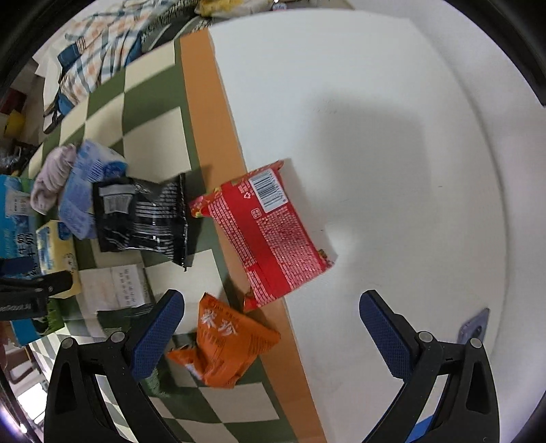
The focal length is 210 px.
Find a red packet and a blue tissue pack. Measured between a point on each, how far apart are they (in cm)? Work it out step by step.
Red packet: pixel (253, 208), depth: about 18.0 cm
Blue tissue pack: pixel (97, 163), depth: about 15.8 cm
Difference across the image: about 17.6 cm
Depth difference = 18.0 - 15.8 = 2.2 cm
Straight-line distance = sqrt(difference across the image^2 + depth difference^2) = sqrt(17.6^2 + 2.2^2) = 17.7 cm
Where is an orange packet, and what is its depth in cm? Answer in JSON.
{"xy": [230, 339], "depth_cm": 18.1}
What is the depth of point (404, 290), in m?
0.185
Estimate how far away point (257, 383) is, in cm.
19.8
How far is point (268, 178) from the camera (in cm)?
18.1
